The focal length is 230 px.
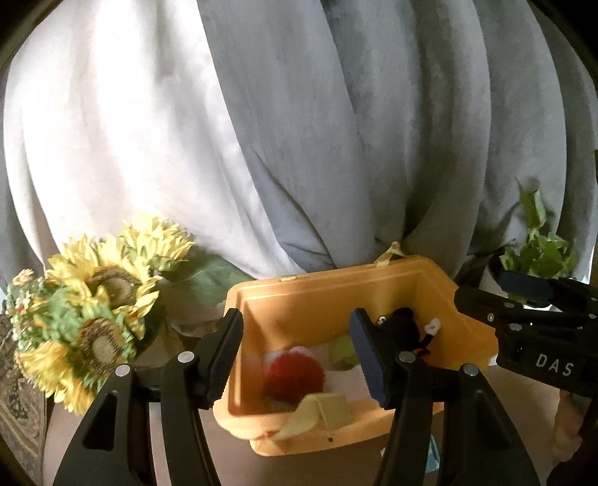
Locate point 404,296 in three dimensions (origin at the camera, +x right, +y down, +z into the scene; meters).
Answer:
(0.167, 0.064, 0.325)

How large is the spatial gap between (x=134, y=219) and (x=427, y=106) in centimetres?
40.3

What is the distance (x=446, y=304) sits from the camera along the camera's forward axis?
0.247m

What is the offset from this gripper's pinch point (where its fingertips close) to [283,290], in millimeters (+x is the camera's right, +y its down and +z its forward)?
(-16, 11, 162)

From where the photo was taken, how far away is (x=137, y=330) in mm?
136

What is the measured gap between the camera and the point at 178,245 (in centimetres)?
21.2

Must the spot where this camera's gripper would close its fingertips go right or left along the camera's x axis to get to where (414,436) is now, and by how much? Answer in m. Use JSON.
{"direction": "right", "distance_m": 0.031}

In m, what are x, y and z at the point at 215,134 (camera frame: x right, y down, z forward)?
(-0.105, -0.155, 0.257)

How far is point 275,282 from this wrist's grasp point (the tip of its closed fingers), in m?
0.166

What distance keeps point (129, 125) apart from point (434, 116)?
36.9 centimetres

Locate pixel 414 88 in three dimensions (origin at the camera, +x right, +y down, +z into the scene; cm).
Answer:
(14.8, -20.7, 20.4)

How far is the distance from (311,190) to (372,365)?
0.214 metres

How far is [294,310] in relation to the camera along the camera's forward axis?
12.11 inches

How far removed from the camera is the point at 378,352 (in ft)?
0.254

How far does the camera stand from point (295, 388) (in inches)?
9.38

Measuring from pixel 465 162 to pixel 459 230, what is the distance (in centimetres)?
10.2

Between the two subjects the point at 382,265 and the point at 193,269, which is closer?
the point at 193,269

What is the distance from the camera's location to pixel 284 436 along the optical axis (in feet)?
0.436

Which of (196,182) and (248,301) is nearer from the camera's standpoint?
(196,182)

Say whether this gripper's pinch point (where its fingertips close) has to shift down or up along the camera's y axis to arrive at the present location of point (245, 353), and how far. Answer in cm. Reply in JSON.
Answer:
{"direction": "down", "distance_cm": 7.3}

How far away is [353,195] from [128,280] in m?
0.257

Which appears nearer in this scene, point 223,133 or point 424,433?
point 424,433

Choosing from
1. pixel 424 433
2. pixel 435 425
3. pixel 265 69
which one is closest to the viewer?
pixel 424 433

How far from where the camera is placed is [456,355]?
21.7cm

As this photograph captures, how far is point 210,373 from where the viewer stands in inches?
2.71

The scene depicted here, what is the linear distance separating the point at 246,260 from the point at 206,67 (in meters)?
0.279

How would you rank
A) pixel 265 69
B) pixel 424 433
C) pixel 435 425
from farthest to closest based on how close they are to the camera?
1. pixel 435 425
2. pixel 265 69
3. pixel 424 433
